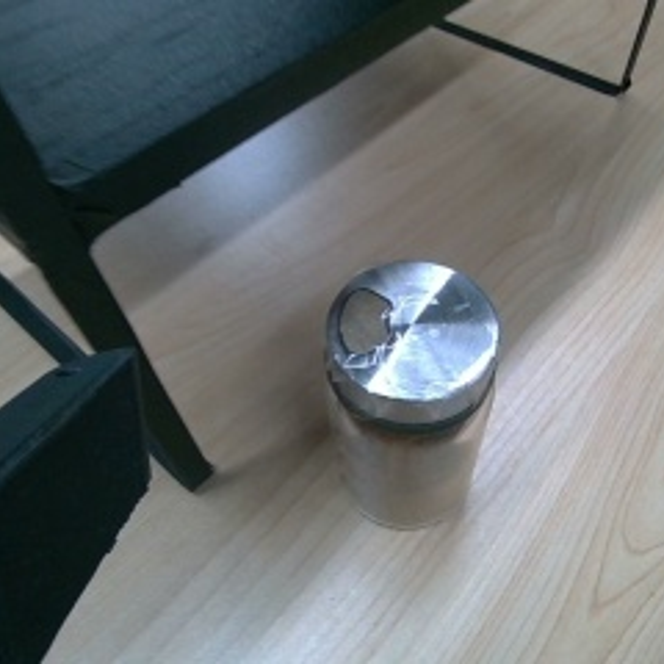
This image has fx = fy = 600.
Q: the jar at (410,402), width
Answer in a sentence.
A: To grasp the jar at (410,402), the gripper must open about 0.068 metres.
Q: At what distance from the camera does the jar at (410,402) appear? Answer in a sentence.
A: Seen from the camera, the jar at (410,402) lies at a depth of 0.228 metres.
